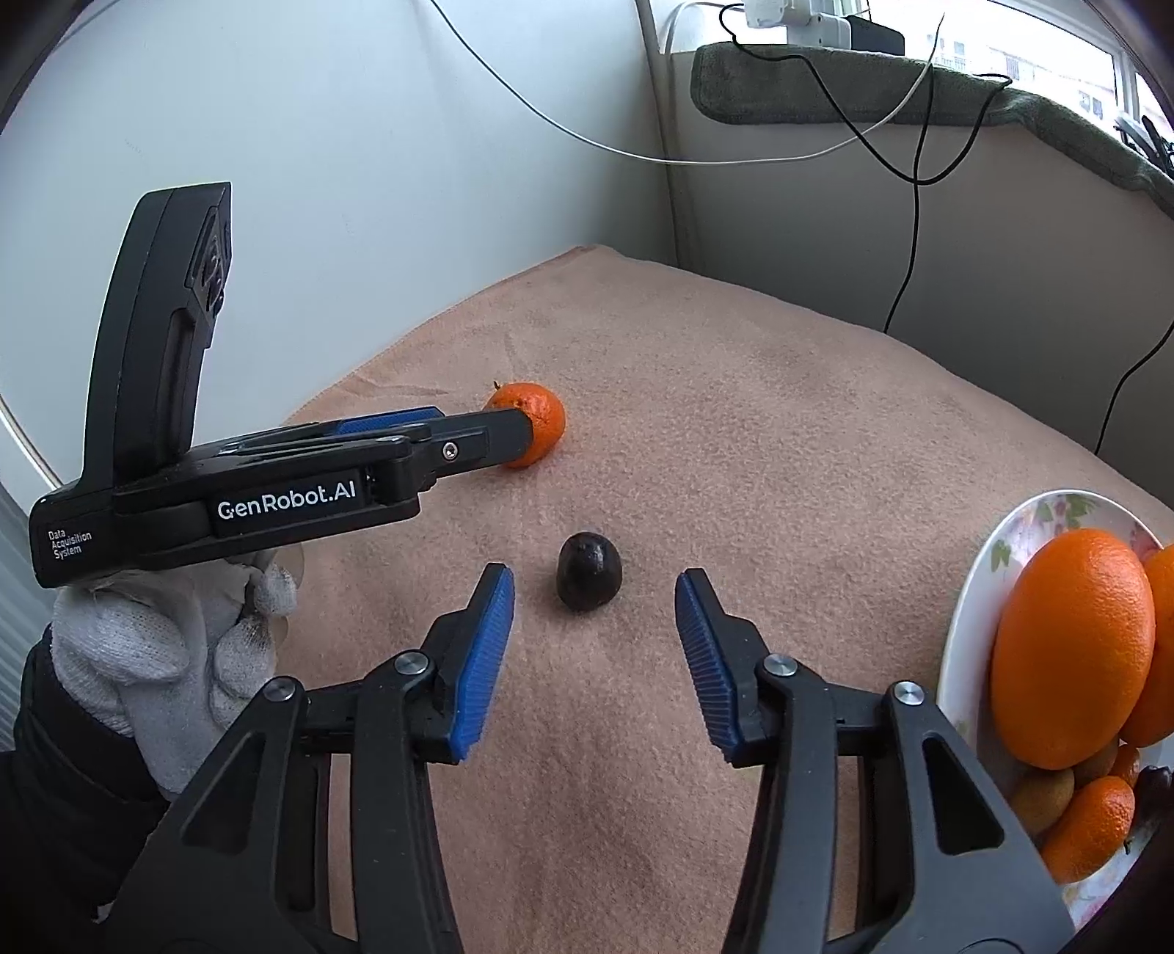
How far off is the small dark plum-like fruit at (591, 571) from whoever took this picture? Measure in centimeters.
15.4 cm

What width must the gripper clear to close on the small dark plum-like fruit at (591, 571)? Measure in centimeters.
2.3 cm

